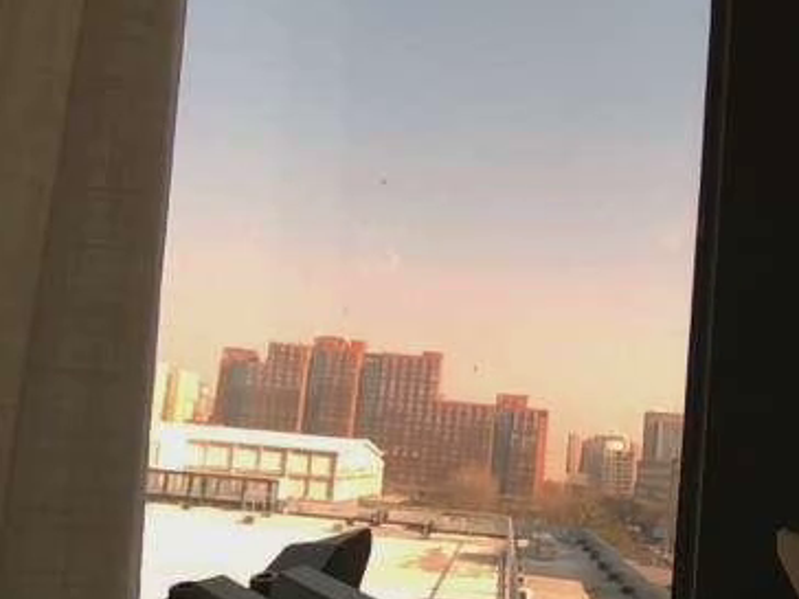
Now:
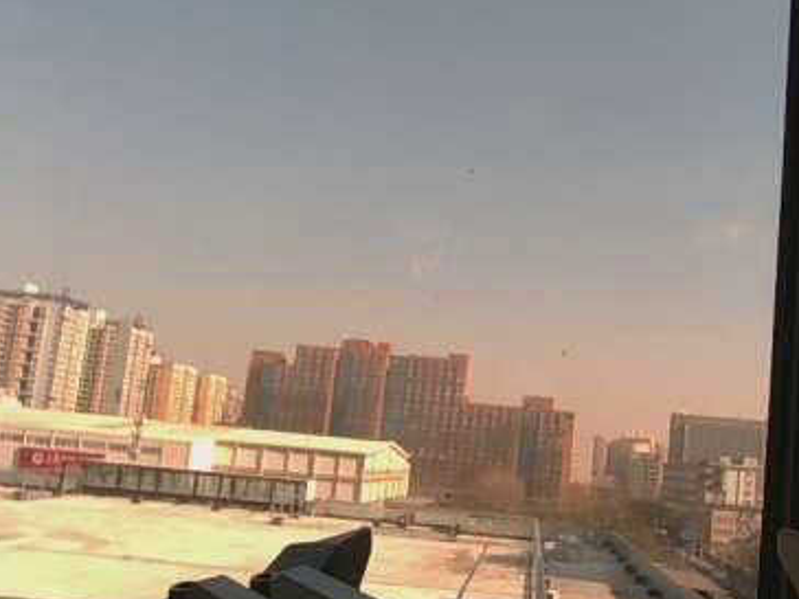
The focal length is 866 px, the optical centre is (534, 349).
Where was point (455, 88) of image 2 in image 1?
[426, 87]
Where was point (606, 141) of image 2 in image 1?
[577, 140]
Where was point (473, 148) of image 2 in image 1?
[444, 146]
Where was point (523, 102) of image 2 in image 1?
[494, 100]
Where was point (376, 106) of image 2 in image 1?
[347, 104]
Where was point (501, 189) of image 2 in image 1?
[472, 188]
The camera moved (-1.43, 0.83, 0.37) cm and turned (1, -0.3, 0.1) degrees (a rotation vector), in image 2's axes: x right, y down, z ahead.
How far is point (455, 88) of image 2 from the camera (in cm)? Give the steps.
In image 1: (426, 87)
Lens distortion: small
Without the rotation = (426, 87) rotated by (-1, 0.3, -0.1) degrees = (431, 104)
Shift in x = 431 − 455 = -24 px
Pixels from centre = 431 − 534 = -103 px
Depth = (focal length × move right − pixels from centre × move ahead) / shift = (866 × (-1.43) − (-103) × 0.37) / (-24) = (-1238.38 − (-38.11)) / (-24) = -1200.27 / (-24) = 50.0 cm
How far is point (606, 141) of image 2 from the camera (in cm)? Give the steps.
In image 1: (577, 140)
Lens distortion: small
Without the rotation = (577, 140) rotated by (-1, 0.3, -0.1) degrees = (581, 156)
Shift in x = 581 − 606 = -25 px
Pixels from centre = 581 − 534 = 47 px
Depth = (focal length × move right − pixels from centre × move ahead) / shift = (866 × (-1.43) − 47 × 0.37) / (-25) = (-1238.38 − 17.39) / (-25) = -1255.77 / (-25) = 50.2 cm
